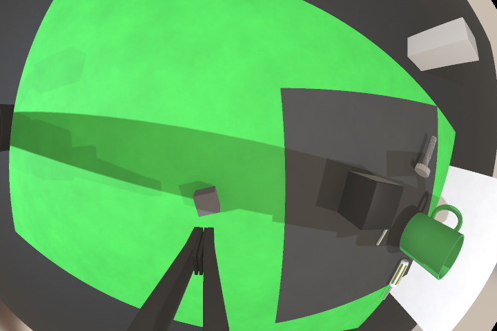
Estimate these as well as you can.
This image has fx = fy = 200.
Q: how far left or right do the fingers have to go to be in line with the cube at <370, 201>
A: 16.4 centimetres right
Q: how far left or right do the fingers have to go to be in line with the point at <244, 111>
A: 3.4 centimetres right
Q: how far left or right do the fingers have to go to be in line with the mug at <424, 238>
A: 33.6 centimetres right
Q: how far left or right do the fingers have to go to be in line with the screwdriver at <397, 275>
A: 35.7 centimetres right
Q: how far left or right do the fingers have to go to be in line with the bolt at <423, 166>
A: 31.7 centimetres right
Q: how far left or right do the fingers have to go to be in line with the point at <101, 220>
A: 14.9 centimetres left
